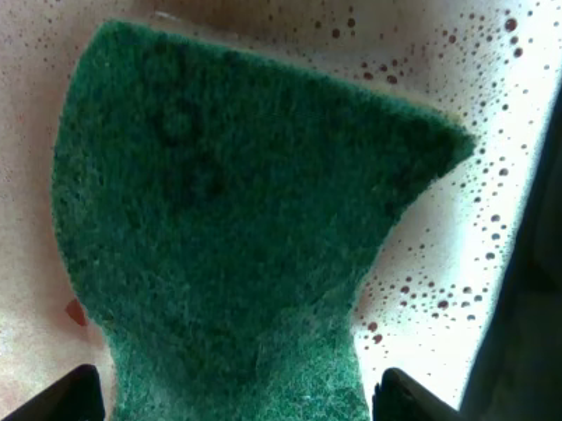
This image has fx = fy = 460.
Wrist-cam up/down from the gripper's centerline toward the green sponge at pixel 236,217 - Up.
